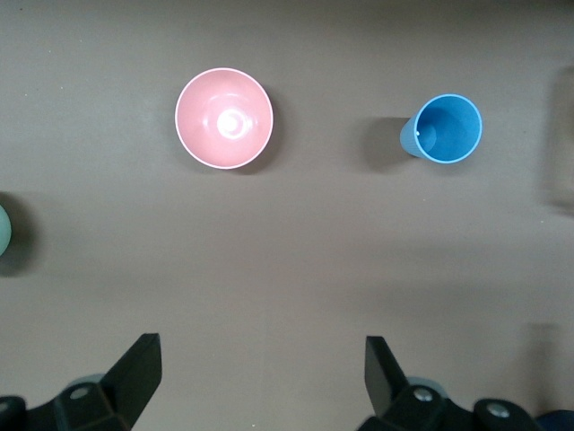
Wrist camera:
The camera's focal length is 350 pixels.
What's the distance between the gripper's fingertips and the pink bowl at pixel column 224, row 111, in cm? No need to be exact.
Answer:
43
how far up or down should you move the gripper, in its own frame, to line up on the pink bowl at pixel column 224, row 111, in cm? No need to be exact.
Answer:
up 17
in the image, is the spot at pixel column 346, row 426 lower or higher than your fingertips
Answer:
lower
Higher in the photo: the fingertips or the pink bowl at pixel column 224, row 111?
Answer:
the pink bowl at pixel column 224, row 111
